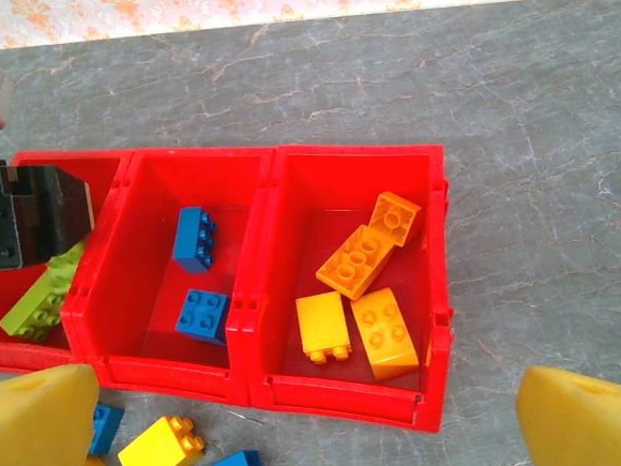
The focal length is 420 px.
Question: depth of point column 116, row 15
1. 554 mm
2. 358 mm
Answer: 1. 554 mm

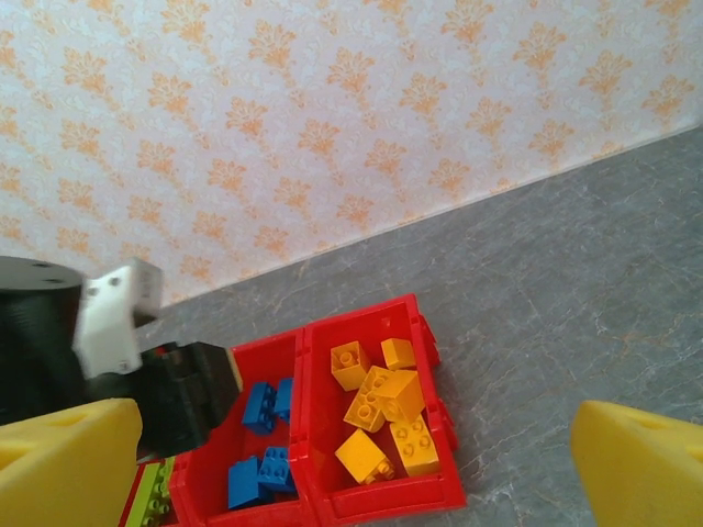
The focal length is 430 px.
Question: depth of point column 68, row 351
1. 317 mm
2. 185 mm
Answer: 2. 185 mm

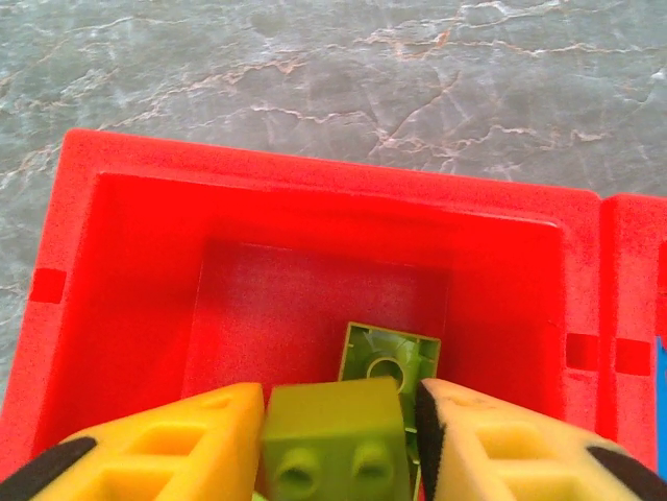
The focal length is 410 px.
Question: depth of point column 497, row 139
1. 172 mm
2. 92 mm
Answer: 1. 172 mm

